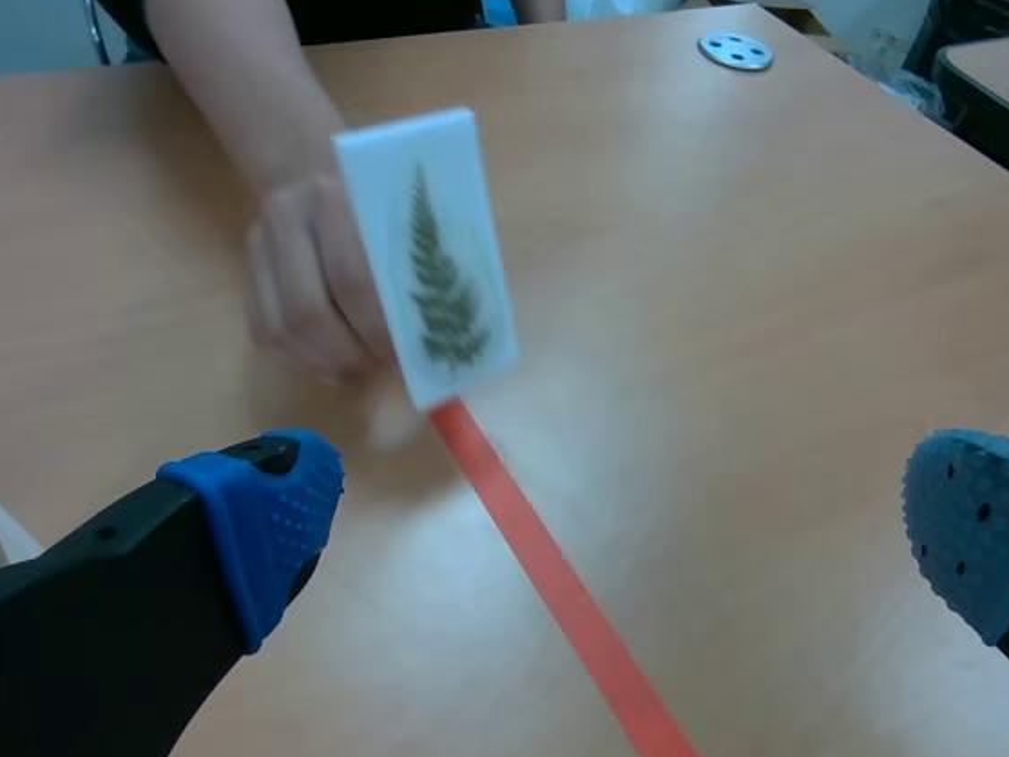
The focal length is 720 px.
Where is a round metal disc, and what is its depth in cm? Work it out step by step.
Location: (734, 49)
Edges: (697, 45), (772, 57)
Apparent size = √((772 − 697)² + (57 − 45)²) = 76 px
True size ≈ 6.9 cm
Depth = focal length × true size / apparent size = 720 × 6.9 / 76 = 65.4 cm
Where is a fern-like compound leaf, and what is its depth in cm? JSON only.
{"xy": [424, 258], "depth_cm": 27.2}
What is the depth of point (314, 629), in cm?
28.1
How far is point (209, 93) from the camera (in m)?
0.375
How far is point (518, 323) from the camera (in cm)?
39.6
